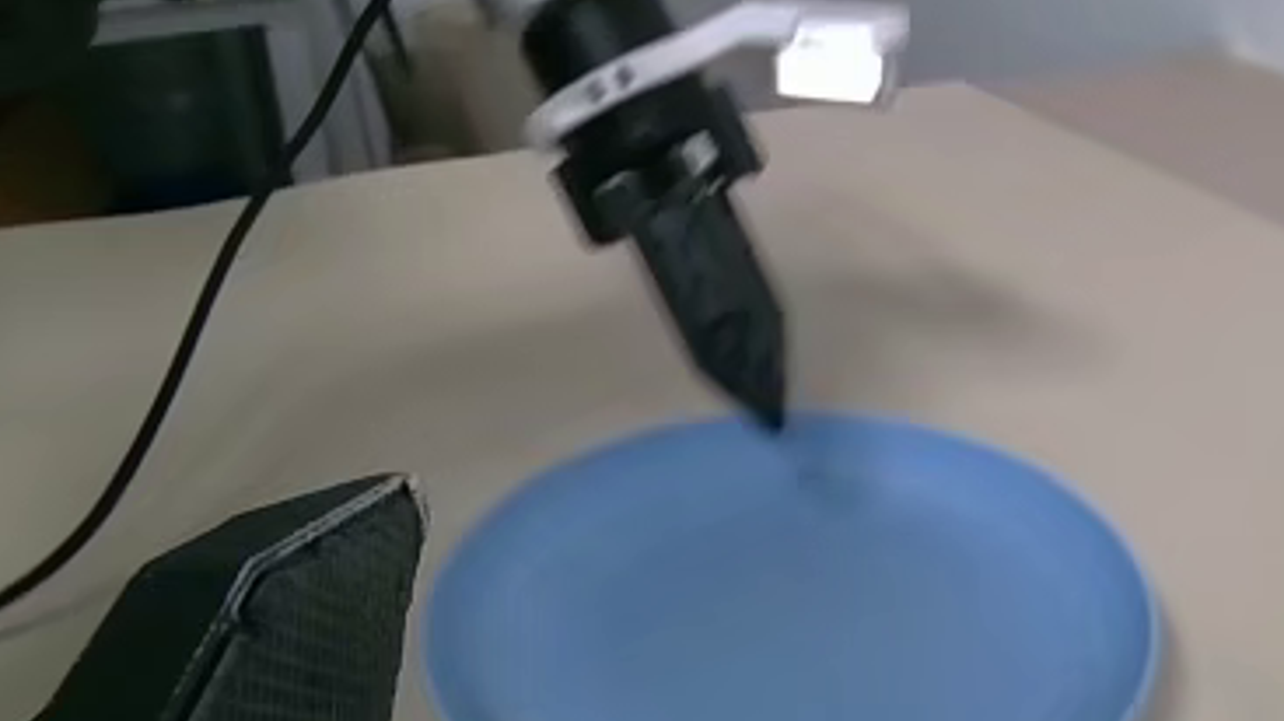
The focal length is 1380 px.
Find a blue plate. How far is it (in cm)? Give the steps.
Position in the image: (834, 652)
Endpoints: (431, 683), (1159, 625)
Apparent size = sqrt((1159 - 431)^2 + (683 - 625)^2) = 730 px
True size: about 18.1 cm
Depth = focal length * true size / apparent size = 1380 * 18.1 / 730 = 34.2 cm
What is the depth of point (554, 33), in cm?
41.2
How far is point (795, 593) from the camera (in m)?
0.390
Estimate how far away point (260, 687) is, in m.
0.071
